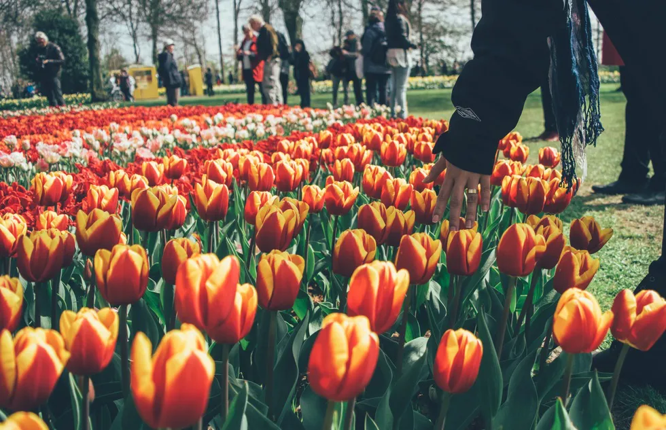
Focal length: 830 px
1. Depth check: is point (514, 238) in front of the shoe at pixel (619, 188) from the camera's point of view? Reply YES or NO.
YES.
2. Depth check: is point (404, 49) in front of point (568, 279) from the camera's point of view? Reply YES or NO.
NO.
3. What's the z-distance of point (569, 50) from the camera? Answer in metres. Digits only.
2.53
4. Not the pixel distance, the real one: how far is the shoe at pixel (619, 188) from point (514, 238)? Answer in metres. Digits only.
2.08
5. How much is the distance from point (569, 50) to point (404, 49)? Answer in metres. Digits only.
3.55
